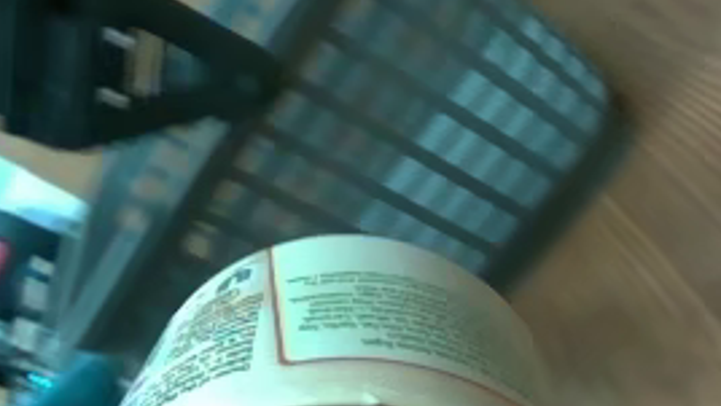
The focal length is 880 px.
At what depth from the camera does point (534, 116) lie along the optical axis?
59.4 centimetres

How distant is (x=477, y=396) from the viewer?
0.292 feet

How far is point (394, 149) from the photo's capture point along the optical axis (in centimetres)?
58.3

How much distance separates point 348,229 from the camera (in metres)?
0.61

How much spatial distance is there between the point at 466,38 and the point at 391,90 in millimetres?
56

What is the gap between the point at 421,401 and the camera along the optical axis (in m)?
0.08

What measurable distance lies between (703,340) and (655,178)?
0.474 ft

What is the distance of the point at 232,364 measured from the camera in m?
0.09

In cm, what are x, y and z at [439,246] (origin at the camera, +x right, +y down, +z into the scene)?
(5.8, 3.2, 63.4)

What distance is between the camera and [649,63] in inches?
26.69

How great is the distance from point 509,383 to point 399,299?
17mm

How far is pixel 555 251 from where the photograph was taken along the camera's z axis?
65.6 cm

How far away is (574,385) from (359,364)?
50.8 cm

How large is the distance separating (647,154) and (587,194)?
0.05 meters

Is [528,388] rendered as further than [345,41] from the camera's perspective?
No

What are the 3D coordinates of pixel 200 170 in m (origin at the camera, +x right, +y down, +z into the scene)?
(-0.101, -0.019, 0.556)

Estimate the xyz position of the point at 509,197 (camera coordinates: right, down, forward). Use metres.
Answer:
(0.106, -0.003, 0.624)

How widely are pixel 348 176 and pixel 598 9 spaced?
0.33 m

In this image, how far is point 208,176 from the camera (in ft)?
1.83
